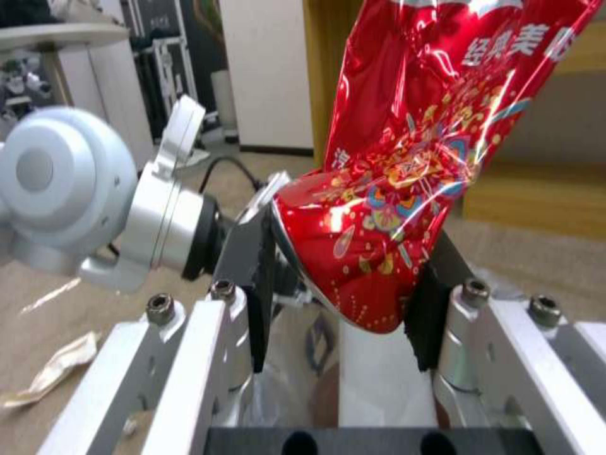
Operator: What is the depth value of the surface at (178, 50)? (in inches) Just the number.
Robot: 101.0
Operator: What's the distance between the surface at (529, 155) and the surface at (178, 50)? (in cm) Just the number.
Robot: 252.8
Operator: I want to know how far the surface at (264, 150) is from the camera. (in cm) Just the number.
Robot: 237.3
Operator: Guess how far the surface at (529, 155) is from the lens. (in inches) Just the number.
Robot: 55.7
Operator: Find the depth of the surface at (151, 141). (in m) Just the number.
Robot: 2.413
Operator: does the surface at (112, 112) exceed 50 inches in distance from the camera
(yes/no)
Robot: yes
